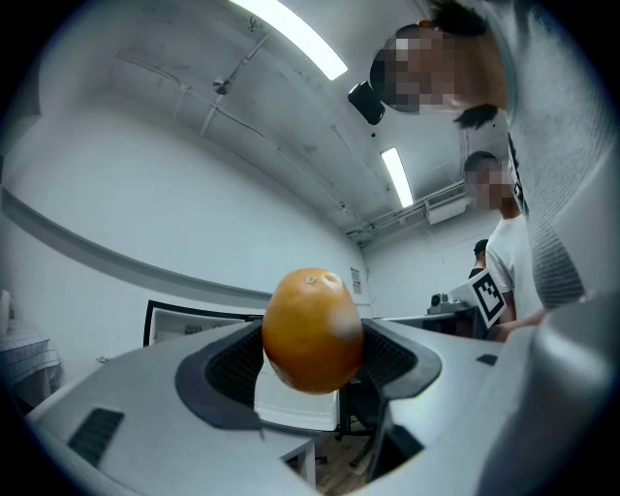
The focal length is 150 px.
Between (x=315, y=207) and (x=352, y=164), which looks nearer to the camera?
(x=352, y=164)

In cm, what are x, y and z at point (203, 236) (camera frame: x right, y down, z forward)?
(-91.0, -9.2, 108.4)

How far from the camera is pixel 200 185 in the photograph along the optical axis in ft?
3.818

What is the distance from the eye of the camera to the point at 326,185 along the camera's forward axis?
2.284 meters

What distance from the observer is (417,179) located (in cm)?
221.4

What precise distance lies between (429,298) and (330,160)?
3085 mm

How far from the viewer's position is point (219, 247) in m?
1.169

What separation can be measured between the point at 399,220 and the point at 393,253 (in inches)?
30.10

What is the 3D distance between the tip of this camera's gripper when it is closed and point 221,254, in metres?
1.318

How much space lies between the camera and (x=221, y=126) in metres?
1.281

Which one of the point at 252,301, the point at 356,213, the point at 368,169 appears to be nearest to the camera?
the point at 252,301

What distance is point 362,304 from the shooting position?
2766 millimetres

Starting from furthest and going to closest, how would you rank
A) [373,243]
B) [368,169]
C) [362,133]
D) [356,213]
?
[373,243]
[356,213]
[368,169]
[362,133]

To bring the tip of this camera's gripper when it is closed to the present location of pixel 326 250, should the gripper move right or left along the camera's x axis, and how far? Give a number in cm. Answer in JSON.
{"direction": "right", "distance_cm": 26.6}

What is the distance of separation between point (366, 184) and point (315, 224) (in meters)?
1.172

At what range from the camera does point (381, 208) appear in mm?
2888

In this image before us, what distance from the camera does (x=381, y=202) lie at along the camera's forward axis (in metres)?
2.743

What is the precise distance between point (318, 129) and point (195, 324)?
230.3cm

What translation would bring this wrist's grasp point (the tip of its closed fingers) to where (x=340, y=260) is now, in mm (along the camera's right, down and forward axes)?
(547, 181, 2573)

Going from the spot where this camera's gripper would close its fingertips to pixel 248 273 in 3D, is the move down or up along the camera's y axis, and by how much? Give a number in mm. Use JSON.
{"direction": "down", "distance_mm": 192}

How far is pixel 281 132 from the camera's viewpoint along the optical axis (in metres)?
1.614

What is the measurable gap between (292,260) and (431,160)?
2.825 metres

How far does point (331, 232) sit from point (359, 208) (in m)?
0.817

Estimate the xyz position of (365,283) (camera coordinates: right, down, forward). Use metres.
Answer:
(1.259, 0.822, 3.182)

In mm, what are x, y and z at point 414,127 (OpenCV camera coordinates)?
(1470, -1714, 1462)

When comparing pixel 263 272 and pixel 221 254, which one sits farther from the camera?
pixel 263 272

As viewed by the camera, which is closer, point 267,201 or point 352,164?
point 267,201
